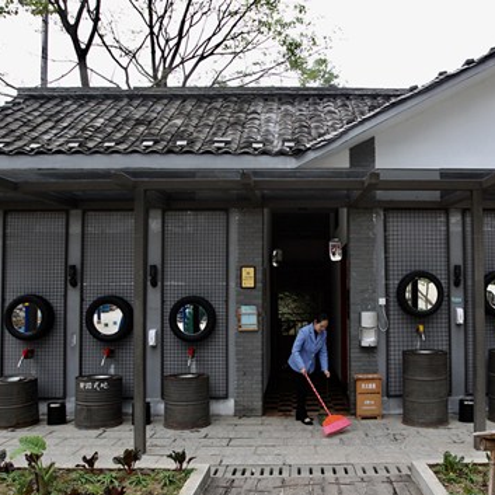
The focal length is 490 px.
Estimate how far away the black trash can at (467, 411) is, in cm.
672.7
